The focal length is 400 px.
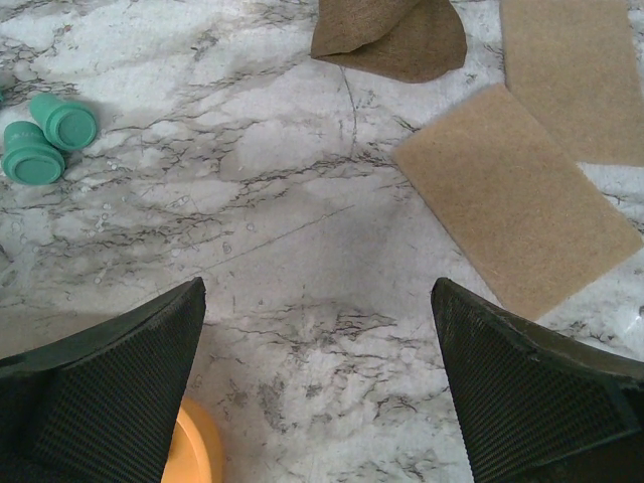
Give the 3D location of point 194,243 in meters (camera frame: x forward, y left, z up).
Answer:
(0.278, 0.091, 0.001)

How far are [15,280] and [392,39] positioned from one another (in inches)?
12.43

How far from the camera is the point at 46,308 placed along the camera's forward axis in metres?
0.27

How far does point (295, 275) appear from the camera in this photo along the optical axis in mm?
270

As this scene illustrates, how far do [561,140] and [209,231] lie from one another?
263 millimetres

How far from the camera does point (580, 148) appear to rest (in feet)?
0.93

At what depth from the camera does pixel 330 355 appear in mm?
254

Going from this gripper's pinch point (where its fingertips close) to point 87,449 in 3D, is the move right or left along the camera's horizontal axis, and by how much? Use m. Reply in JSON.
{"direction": "left", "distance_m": 0.041}

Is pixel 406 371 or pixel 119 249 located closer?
pixel 406 371

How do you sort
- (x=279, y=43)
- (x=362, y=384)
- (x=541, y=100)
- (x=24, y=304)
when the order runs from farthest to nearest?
(x=279, y=43)
(x=541, y=100)
(x=24, y=304)
(x=362, y=384)

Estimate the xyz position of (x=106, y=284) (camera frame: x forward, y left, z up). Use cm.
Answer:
(27.1, 15.1, -2.8)

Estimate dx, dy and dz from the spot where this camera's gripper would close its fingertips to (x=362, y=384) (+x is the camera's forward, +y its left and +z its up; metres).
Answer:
(0.100, -0.030, -0.071)

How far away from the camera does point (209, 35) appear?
0.33m

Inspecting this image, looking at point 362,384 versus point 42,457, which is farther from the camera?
point 362,384

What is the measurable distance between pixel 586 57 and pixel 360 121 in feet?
0.60

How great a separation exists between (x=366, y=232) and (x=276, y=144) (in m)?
0.10

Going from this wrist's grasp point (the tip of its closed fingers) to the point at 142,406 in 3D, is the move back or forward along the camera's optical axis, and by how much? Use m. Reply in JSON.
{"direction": "back", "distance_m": 0.050}

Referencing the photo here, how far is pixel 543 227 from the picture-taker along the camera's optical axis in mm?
263

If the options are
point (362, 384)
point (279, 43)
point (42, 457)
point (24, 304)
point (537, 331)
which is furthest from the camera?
point (279, 43)

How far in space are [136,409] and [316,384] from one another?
0.17 meters

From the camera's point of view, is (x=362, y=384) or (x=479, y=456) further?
(x=362, y=384)

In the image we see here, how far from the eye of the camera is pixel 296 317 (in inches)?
10.30

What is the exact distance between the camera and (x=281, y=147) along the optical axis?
0.30 m

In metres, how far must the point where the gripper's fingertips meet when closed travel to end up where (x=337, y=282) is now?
0.12

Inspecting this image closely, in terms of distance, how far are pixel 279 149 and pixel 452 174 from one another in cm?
12.8

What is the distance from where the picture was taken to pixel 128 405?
3.62 inches

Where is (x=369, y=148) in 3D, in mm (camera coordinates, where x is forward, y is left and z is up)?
(296, -34, 71)
